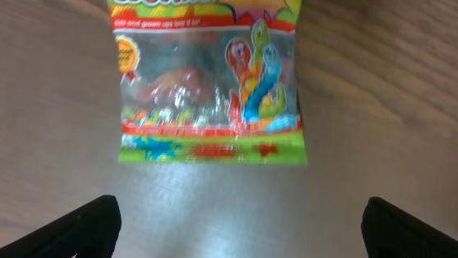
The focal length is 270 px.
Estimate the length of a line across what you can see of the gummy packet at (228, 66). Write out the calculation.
True span: about 12.1 cm
Opposite edges: (119, 66), (293, 66)
Span in pixels = 293 - 119 = 174 px
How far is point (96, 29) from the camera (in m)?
0.196
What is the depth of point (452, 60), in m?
0.207
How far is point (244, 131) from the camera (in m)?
0.187
